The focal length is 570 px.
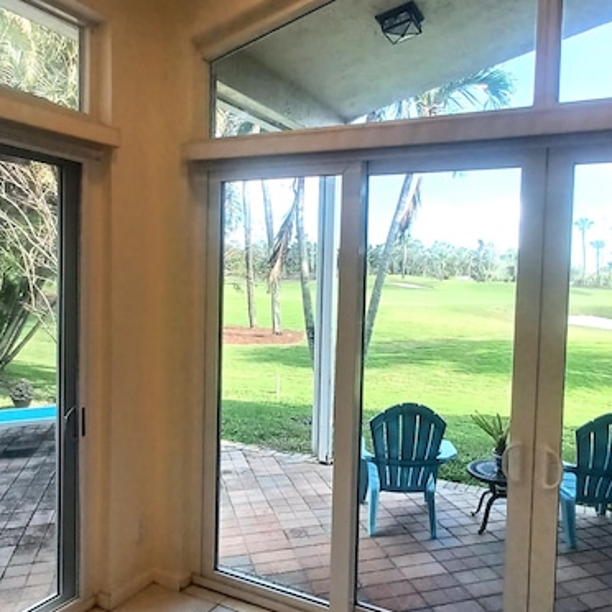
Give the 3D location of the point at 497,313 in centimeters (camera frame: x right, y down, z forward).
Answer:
(80, 3, 230)

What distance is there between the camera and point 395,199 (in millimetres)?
2506

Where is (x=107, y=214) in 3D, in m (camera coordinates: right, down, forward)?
(-0.93, -0.43, 2.79)

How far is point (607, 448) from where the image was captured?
7.15 ft

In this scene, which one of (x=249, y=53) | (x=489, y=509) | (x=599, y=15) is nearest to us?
(x=599, y=15)

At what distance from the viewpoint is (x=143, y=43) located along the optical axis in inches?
114

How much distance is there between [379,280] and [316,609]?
1.63 meters

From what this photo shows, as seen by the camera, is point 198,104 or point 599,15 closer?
point 599,15

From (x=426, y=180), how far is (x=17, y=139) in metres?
1.72

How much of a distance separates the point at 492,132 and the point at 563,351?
0.91 metres

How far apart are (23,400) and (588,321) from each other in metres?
2.45

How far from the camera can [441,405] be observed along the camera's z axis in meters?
2.52

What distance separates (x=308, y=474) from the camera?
3016mm

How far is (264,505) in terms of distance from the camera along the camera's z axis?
315 cm

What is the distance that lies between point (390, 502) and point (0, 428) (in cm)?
182

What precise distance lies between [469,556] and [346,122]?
2.05m

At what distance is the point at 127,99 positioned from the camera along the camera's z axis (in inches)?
111

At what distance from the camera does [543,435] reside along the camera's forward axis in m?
2.21

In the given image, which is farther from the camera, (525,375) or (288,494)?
(288,494)

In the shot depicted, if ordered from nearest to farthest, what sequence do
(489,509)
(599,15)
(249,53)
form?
(599,15) → (489,509) → (249,53)

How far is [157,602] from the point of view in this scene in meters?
2.99

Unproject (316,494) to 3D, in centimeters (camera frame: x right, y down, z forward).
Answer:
(7, 98, 297)

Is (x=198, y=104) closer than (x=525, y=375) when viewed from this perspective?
No
